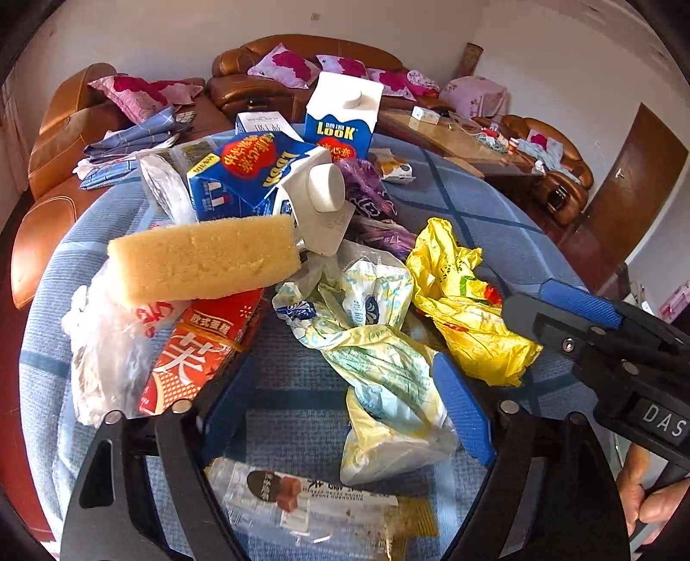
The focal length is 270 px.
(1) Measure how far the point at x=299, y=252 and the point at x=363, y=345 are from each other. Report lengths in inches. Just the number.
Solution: 2.3
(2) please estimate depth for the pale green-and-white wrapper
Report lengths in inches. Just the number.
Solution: 4.8
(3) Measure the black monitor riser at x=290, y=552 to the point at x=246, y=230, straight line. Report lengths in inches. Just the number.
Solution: not in frame
